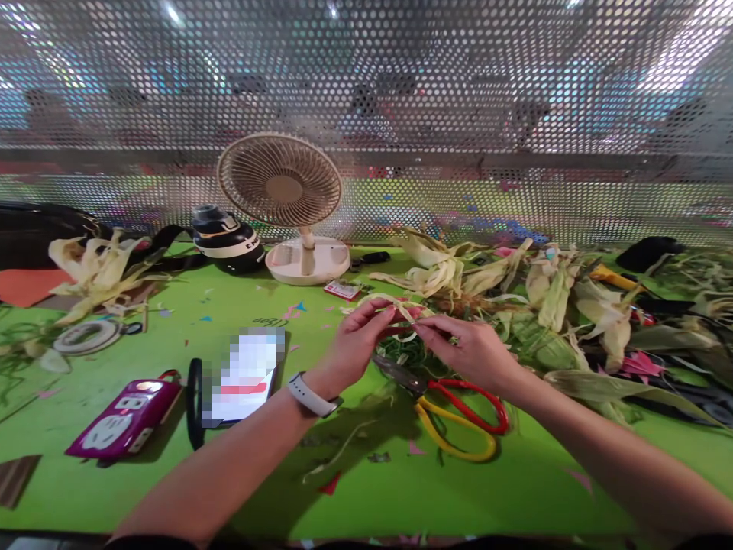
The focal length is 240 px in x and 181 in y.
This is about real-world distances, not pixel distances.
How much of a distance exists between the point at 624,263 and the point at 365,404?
0.74m

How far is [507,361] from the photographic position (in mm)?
227

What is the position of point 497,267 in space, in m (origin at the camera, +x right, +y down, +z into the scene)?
(0.295, -0.023, 0.524)

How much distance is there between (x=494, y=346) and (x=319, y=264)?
40.0 cm

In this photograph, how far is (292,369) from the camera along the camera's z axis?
1.235 feet

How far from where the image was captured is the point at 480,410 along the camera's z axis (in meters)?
0.31

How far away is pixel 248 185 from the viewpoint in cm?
39.6

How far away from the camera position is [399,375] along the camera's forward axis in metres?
0.35

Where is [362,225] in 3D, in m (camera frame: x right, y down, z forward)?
(-0.011, -0.182, 0.659)

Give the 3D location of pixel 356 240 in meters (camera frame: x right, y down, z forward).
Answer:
(-0.026, -0.128, 0.659)

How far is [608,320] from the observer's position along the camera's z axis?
0.38 metres

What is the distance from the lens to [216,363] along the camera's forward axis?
0.38 m

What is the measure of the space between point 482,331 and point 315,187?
392 mm

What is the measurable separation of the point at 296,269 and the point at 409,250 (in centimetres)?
25.3

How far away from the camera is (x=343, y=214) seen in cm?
64.7

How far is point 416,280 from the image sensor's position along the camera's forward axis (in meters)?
0.47

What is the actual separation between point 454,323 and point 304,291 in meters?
0.35

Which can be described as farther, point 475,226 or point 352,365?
point 475,226

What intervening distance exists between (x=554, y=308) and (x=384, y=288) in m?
0.31
